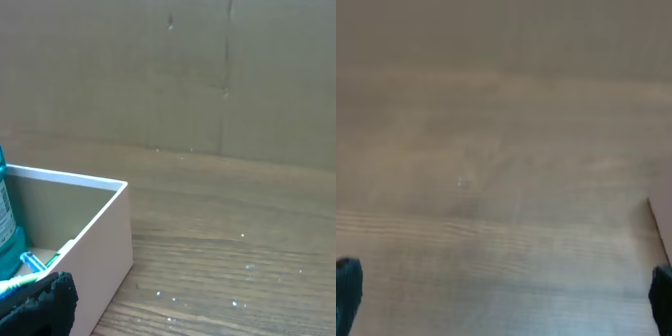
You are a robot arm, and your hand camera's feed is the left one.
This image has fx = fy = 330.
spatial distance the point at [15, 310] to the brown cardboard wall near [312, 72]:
55.2 cm
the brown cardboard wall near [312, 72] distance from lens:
51.8 cm
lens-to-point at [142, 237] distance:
41.5 cm
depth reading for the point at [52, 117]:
72.2 cm
